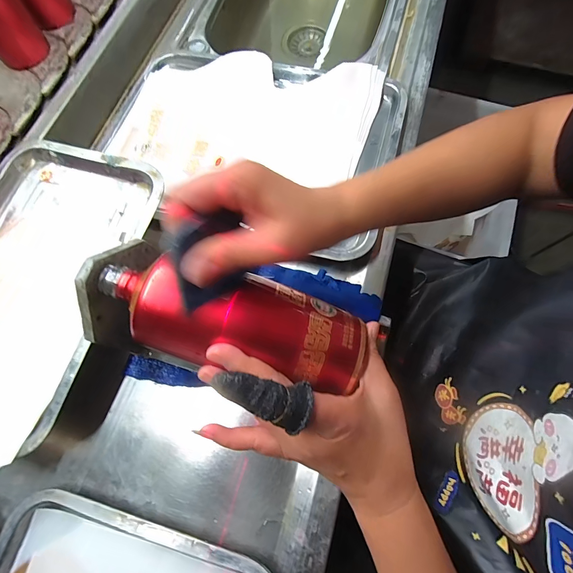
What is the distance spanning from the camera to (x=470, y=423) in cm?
26.6

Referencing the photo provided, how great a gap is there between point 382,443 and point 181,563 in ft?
0.677

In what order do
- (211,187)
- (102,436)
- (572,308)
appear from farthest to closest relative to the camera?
(102,436) > (572,308) > (211,187)

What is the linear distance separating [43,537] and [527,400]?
0.427 meters

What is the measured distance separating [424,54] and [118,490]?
26.13 inches

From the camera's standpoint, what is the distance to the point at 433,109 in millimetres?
984

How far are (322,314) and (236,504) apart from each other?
20.2cm

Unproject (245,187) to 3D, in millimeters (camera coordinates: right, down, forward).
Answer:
(-24, -59, 187)

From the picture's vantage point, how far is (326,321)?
0.768 ft

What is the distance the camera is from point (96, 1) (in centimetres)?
51.8

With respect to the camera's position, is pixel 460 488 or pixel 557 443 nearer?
pixel 557 443

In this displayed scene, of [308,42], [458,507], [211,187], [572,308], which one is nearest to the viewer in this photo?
[211,187]

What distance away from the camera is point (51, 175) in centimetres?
37.1

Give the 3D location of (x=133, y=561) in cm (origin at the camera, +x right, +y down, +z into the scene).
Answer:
(-13.1, 23.7, 26.9)

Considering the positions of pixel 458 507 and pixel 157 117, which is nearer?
pixel 458 507

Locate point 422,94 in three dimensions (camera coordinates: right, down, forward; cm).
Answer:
(18.8, -26.7, 43.4)

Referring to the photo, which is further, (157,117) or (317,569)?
(157,117)

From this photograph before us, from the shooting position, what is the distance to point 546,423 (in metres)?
0.198

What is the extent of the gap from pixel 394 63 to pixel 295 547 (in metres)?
0.597

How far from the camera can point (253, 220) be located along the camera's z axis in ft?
0.650

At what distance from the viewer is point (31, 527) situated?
0.287 metres

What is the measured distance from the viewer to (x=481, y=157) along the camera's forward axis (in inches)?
10.04

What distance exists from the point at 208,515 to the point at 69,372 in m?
0.182
